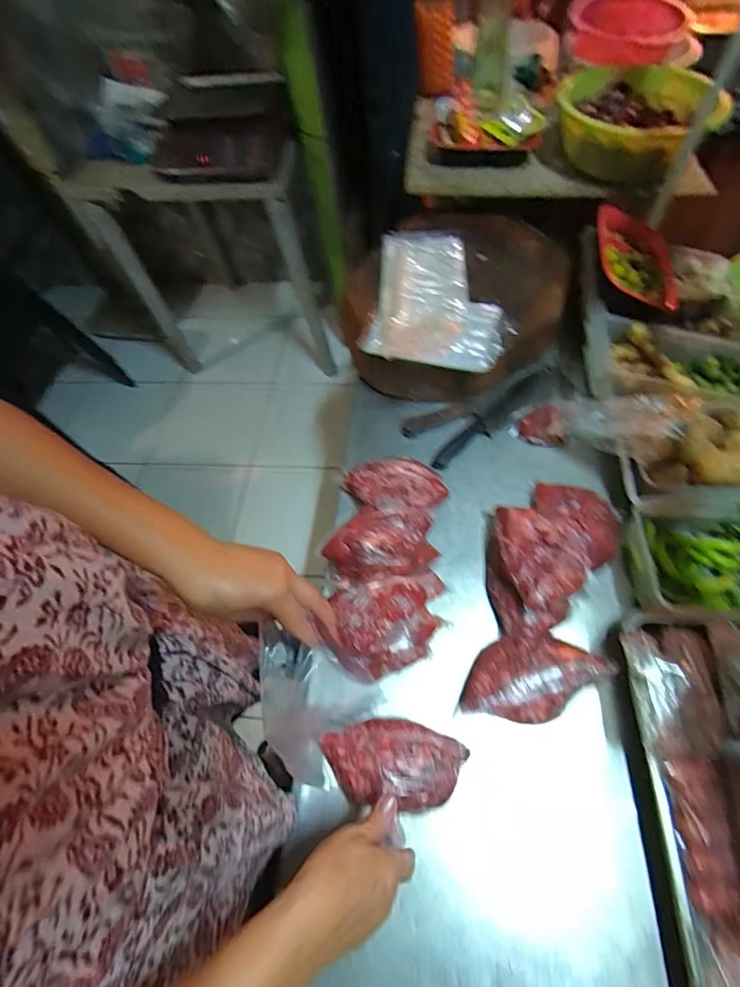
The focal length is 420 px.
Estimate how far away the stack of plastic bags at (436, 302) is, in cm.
75.7
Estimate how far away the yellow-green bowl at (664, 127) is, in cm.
81.4
